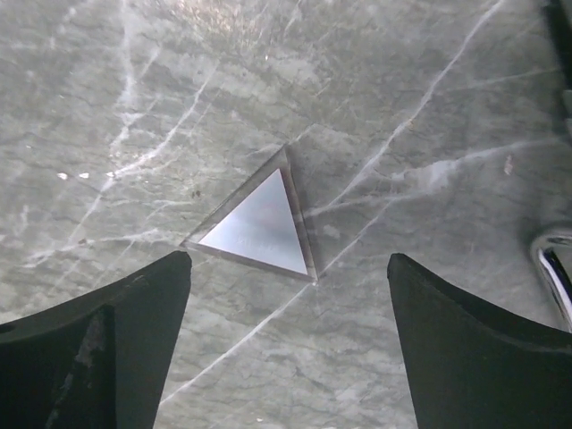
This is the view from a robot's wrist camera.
Input: Which lies at a shorter distance from the camera: the surface at (495,353) or the surface at (461,249)?
(A) the surface at (461,249)
(B) the surface at (495,353)
Output: B
Input: Out of the surface at (343,372) and the flat silver triangle located at (260,224), which one is the farther away?
(A) the surface at (343,372)
(B) the flat silver triangle located at (260,224)
Output: A
Input: Figure out whether the surface at (87,227) or the surface at (94,340) is nearer the camera.
(A) the surface at (94,340)
(B) the surface at (87,227)
Output: A
